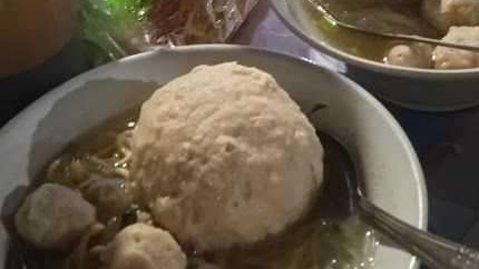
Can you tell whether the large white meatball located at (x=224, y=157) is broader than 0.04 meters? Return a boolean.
true
